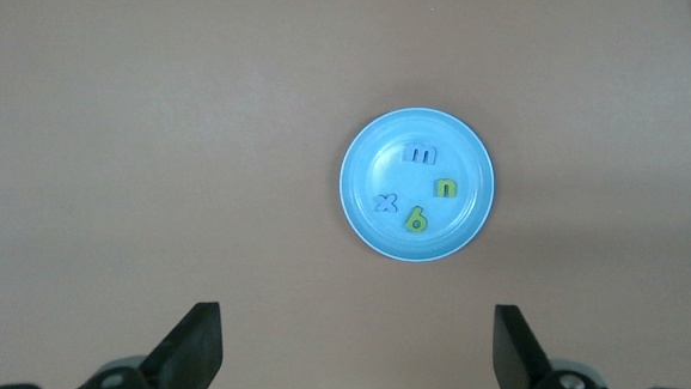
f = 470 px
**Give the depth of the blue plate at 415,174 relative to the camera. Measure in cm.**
Somewhere near 62.0 centimetres.

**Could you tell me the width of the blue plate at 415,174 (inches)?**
I'd estimate 7.8 inches.

